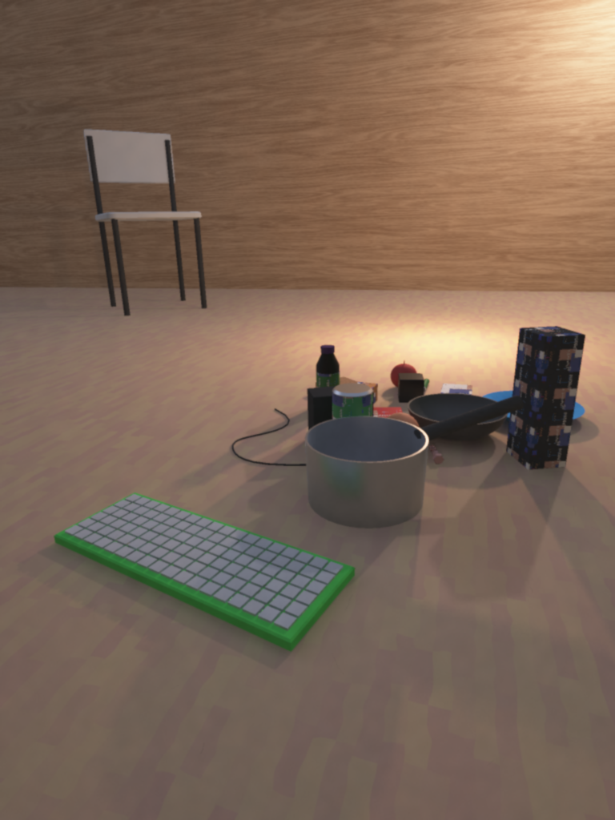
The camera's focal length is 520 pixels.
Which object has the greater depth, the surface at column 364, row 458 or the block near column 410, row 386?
the block near column 410, row 386
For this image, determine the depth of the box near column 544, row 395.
790 mm
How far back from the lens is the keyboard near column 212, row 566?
583 mm
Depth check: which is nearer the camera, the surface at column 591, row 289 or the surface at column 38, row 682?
the surface at column 38, row 682
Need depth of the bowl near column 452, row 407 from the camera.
1047 mm
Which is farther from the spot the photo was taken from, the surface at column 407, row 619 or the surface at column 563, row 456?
the surface at column 563, row 456
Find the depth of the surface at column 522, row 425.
837 mm
